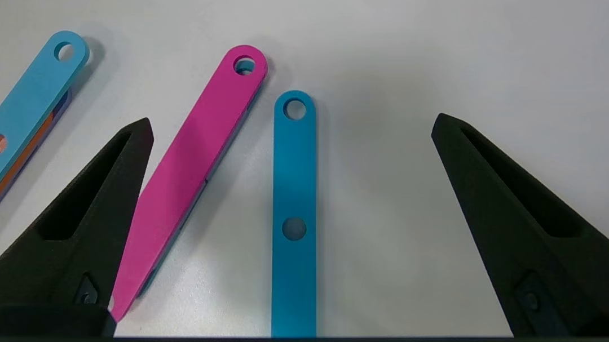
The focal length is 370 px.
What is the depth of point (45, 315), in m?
0.062
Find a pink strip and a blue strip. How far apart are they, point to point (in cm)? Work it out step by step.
Pink strip: at (194, 161), depth ~ 15.5 cm
Blue strip: at (293, 207), depth ~ 15.2 cm
Difference in the image plane ~ 4.5 cm
Depth difference = 15.5 - 15.2 = 0.3 cm
Straight-line distance = sqrt(difference in the image plane**2 + depth difference**2) = sqrt(4.5**2 + 0.3**2) = 4.5 cm
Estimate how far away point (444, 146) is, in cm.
11.6
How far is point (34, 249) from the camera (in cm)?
7.4
